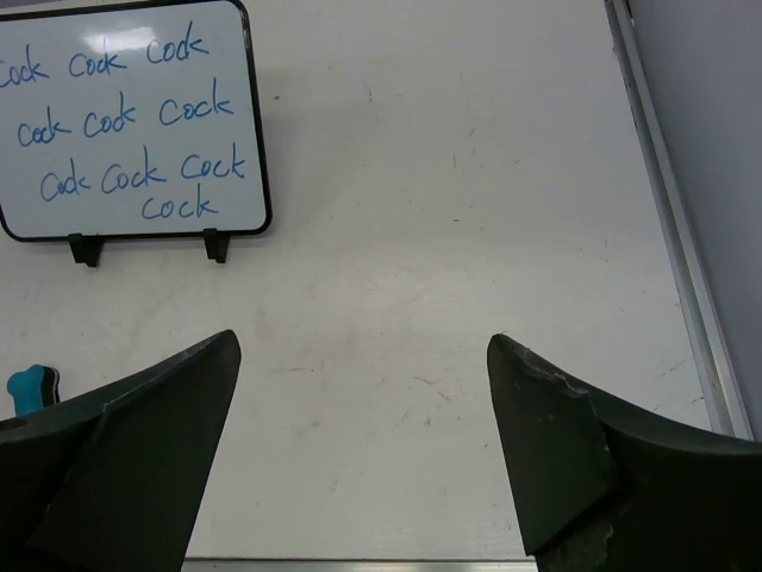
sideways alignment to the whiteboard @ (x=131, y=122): left 0.23 m
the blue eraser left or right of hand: left
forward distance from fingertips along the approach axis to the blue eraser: 0.12 m
